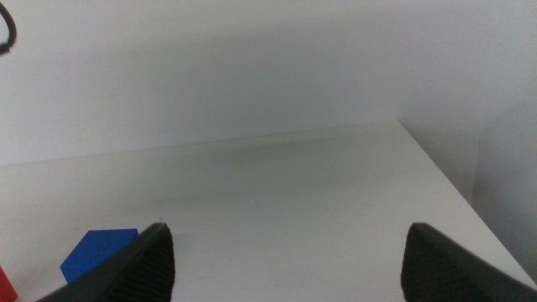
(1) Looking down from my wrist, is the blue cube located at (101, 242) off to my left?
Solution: yes
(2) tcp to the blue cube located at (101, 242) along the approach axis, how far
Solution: 19.9 cm
